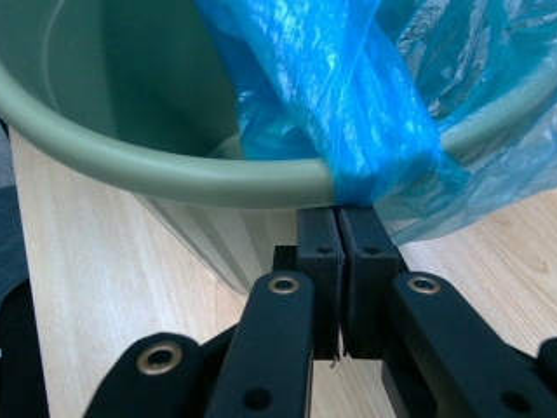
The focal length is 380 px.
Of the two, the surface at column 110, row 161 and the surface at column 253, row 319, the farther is the surface at column 110, row 161.
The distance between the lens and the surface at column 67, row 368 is 10.1 inches.
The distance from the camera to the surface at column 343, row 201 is 3.8 inches.
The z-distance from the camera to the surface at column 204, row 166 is 3.7 inches.
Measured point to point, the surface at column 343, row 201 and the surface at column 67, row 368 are 9.8 inches apart.
